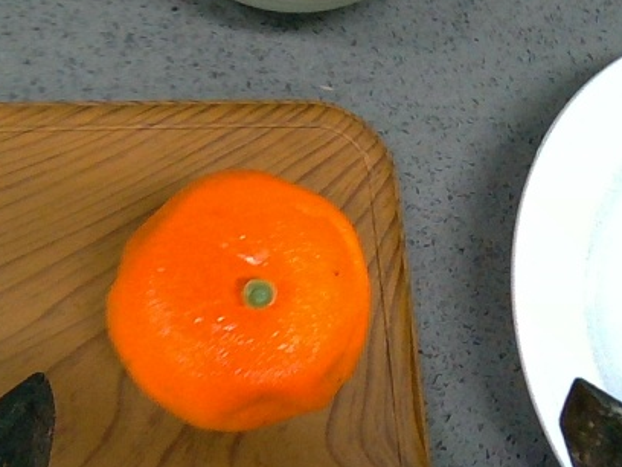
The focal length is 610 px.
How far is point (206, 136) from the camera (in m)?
0.220
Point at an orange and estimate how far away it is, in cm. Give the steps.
Position in the image: (238, 298)
Edge pixels: (199, 427), (284, 180)
Apparent size = sqrt((284 - 199)^2 + (427 - 180)^2) = 261 px
Real size: about 7.0 cm
Distance = focal length * real size / apparent size = 610 * 7.0 / 261 = 16.4 cm
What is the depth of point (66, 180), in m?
0.210
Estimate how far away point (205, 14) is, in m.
0.244
